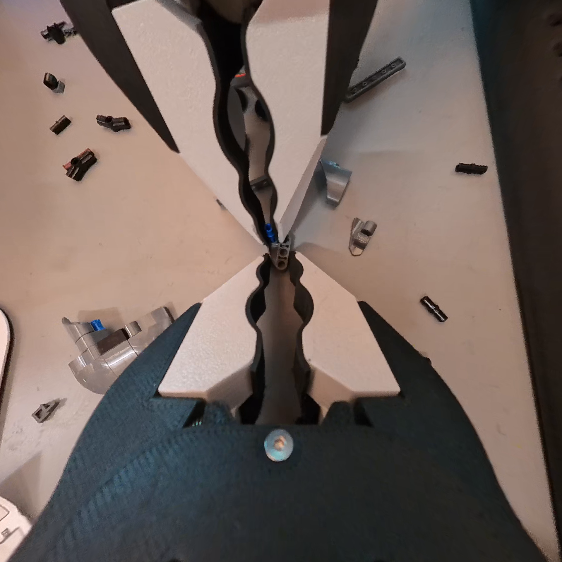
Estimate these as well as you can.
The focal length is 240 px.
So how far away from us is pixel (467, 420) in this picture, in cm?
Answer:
5.7 centimetres
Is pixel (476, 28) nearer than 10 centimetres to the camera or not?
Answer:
No
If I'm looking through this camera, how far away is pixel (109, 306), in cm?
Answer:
16.3 centimetres
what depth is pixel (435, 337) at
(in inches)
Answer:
5.4 inches
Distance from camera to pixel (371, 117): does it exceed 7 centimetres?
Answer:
Yes
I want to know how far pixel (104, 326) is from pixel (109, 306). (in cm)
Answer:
1.4 centimetres
